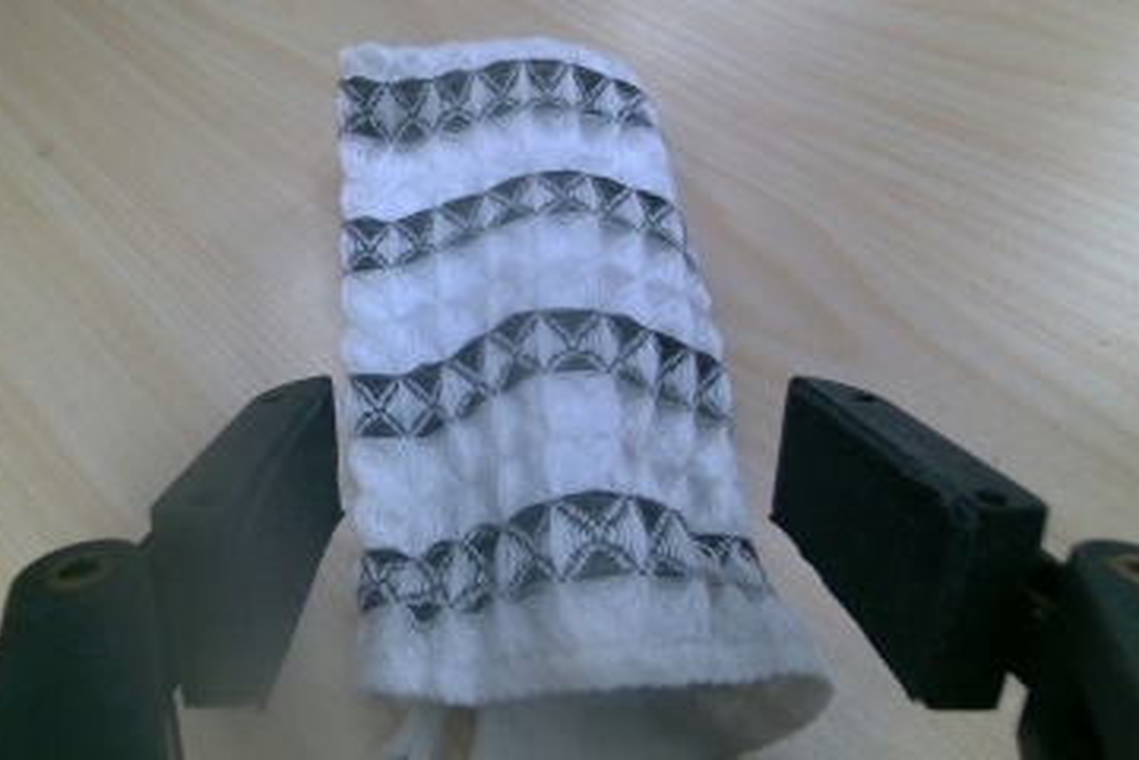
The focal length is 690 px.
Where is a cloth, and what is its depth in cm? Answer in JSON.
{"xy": [567, 603], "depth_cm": 8.7}
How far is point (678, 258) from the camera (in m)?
0.130
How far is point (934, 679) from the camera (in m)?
0.069
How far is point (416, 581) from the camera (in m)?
0.107
